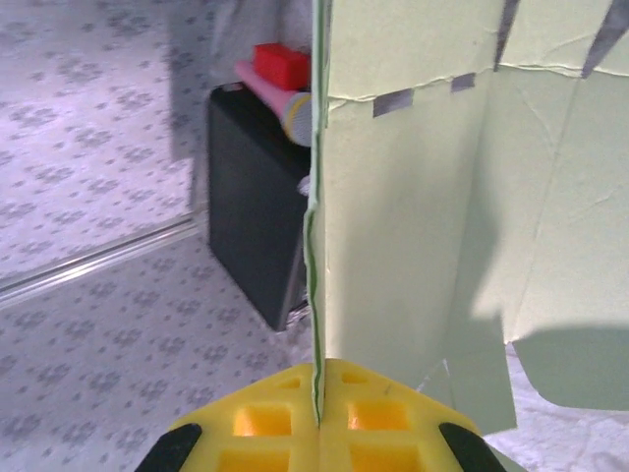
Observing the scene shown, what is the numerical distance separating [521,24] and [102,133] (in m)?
0.599

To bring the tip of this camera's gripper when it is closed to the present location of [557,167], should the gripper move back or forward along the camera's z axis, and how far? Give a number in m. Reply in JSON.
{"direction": "forward", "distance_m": 0.069}

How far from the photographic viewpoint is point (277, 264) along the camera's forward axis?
481mm

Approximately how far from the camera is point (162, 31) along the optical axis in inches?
20.00

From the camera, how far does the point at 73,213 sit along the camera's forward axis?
67.8 centimetres

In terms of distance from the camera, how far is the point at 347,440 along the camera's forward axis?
0.195 feet

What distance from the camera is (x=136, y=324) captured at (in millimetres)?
771

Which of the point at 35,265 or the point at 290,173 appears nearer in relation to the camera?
the point at 290,173

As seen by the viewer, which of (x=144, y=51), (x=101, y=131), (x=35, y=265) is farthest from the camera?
(x=35, y=265)

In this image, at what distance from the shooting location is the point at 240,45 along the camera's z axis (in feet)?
1.568

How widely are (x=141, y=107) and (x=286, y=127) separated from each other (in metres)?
0.326

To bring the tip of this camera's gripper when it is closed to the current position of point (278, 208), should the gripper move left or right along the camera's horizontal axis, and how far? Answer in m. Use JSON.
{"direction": "left", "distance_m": 0.042}

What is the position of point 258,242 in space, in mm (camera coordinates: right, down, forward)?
(-73, 8, 496)

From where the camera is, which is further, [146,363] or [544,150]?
[146,363]

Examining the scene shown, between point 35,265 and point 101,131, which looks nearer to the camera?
point 101,131

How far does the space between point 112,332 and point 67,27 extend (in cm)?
54.4

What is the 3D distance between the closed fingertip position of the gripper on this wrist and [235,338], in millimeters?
765

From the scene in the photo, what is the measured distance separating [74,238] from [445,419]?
2.717 feet

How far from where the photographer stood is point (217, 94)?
44.7 cm

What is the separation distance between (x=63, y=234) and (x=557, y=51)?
0.799m

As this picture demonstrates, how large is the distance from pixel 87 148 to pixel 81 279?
1.067ft

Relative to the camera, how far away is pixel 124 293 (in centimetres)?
79.6

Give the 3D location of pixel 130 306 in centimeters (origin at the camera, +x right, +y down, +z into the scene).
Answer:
(-38.3, 14.4, 78.7)

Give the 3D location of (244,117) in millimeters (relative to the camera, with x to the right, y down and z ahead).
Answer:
(-79, -132, 425)

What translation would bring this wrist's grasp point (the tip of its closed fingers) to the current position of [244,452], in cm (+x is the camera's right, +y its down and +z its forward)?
(-1.2, -0.2, -3.5)

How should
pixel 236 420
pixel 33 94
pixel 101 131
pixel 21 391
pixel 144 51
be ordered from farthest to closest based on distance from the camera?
pixel 21 391
pixel 101 131
pixel 144 51
pixel 33 94
pixel 236 420

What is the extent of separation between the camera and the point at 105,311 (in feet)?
2.514
